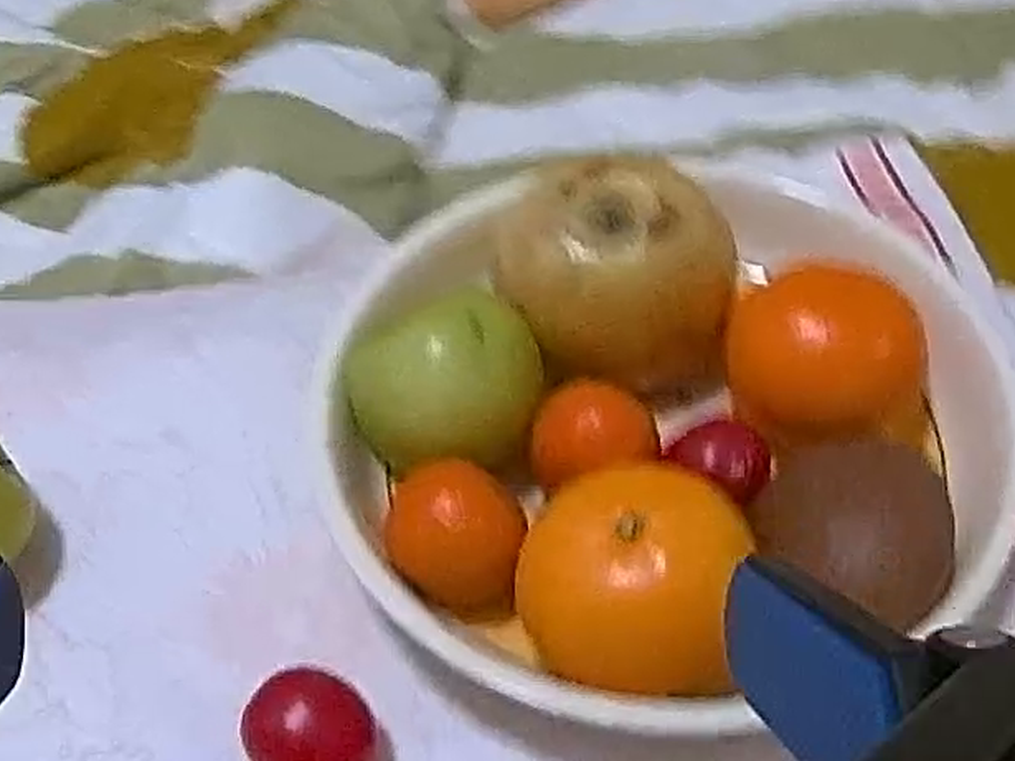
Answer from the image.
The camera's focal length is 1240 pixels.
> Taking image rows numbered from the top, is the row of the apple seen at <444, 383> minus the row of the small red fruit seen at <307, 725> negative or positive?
negative
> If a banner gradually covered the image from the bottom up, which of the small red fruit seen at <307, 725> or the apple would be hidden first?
the small red fruit
